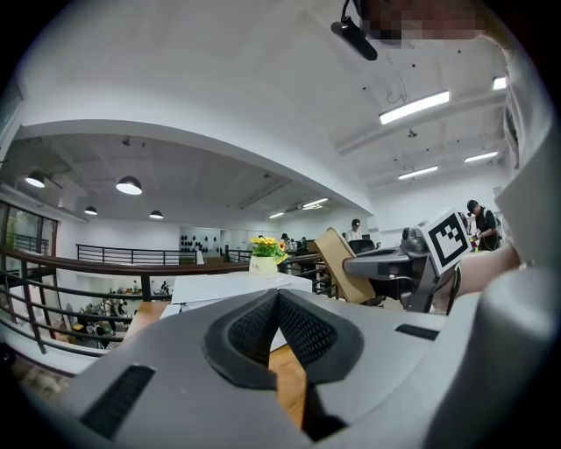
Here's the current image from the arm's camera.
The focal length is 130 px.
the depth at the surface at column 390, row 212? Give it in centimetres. 393
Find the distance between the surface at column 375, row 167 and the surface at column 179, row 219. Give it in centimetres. 682
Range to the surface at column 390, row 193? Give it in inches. 156
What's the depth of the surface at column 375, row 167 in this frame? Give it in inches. 133
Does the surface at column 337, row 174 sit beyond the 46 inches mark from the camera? Yes.
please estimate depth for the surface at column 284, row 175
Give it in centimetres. 181
